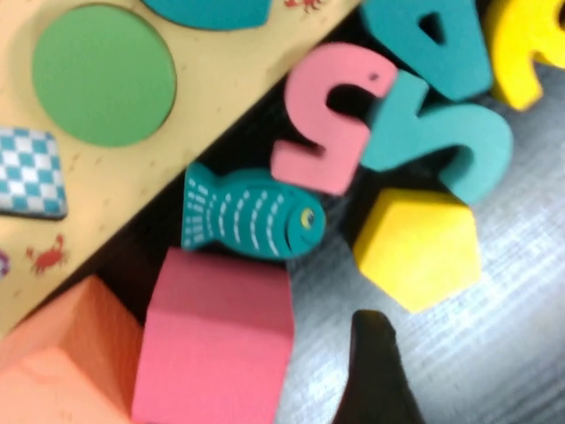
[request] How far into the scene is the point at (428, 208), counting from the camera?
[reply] The depth is 5.9 inches.
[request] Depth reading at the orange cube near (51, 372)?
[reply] 5.3 inches from the camera.
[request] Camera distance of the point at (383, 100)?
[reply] It's roughly 5.6 inches from the lens.
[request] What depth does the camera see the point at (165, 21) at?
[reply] Estimated at 5.3 inches.
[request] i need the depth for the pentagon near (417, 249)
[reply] The pentagon near (417, 249) sits about 6.0 inches away.
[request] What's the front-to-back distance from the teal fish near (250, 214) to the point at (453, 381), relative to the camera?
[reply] Roughly 1.4 inches farther from the camera.
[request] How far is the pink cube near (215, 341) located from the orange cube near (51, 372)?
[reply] Roughly 1.6 inches in a straight line.
